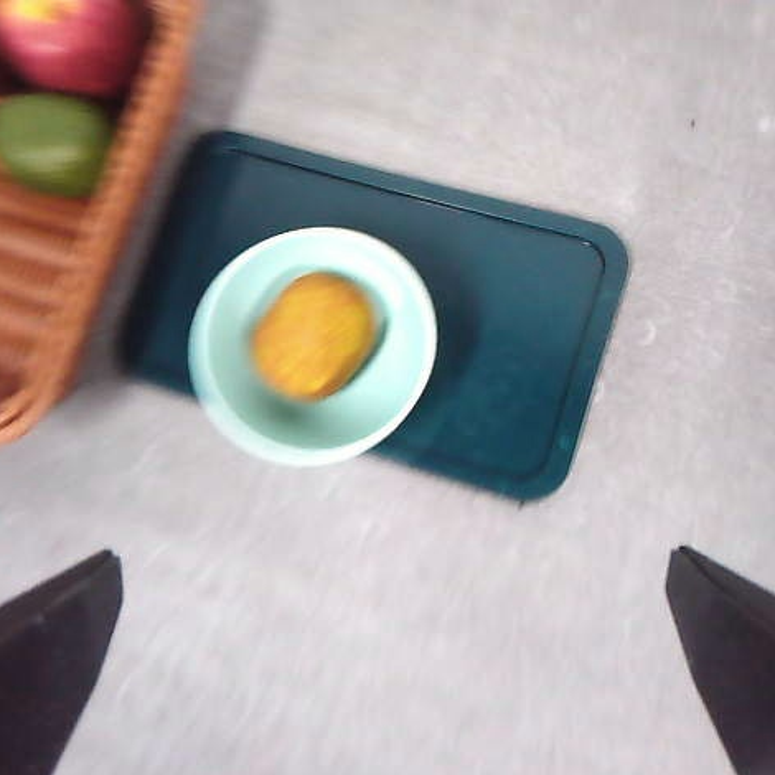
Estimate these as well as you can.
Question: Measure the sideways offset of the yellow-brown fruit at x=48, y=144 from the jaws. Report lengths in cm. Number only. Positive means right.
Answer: -18.6

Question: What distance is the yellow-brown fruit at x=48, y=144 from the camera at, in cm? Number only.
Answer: 40.2

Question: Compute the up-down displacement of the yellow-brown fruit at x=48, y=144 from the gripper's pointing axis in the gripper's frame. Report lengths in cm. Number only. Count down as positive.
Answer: -5.2

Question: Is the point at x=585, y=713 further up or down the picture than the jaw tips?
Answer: down

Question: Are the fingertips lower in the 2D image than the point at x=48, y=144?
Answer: yes

